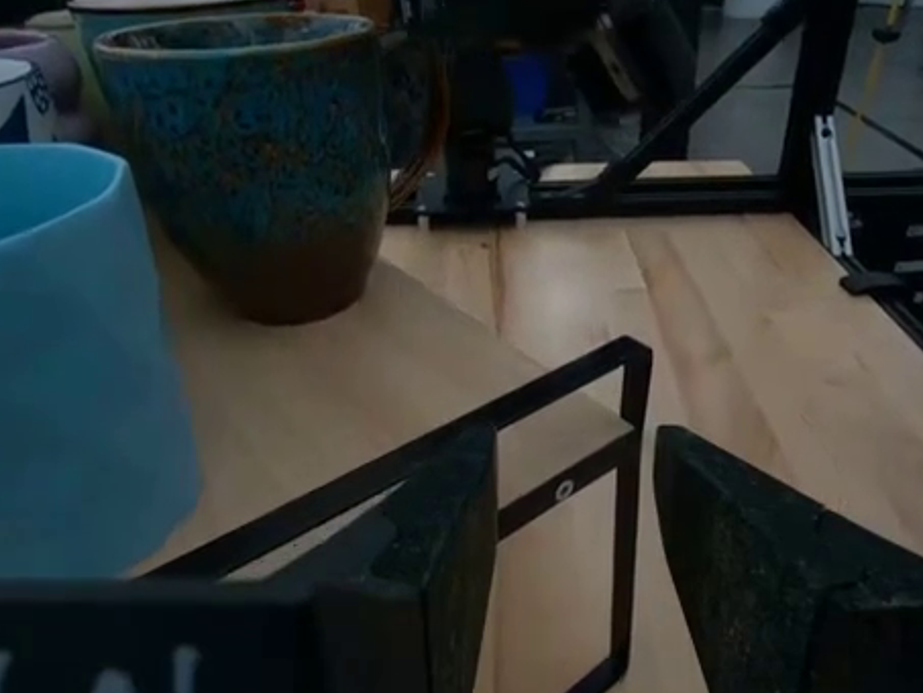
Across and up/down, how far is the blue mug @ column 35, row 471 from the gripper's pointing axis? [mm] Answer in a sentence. To center the blue mug @ column 35, row 471 on the tool axis, the gripper moves 121 mm left and 22 mm down.
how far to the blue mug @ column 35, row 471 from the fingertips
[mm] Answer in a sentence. The gap from the gripper tips to the blue mug @ column 35, row 471 is around 127 mm.
